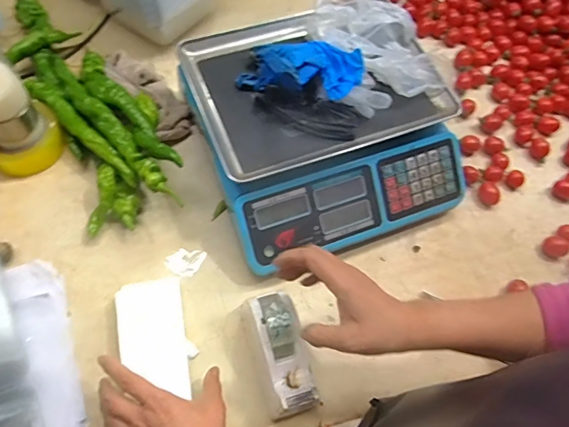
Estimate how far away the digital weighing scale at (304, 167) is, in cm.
64.5
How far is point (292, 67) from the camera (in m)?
0.563
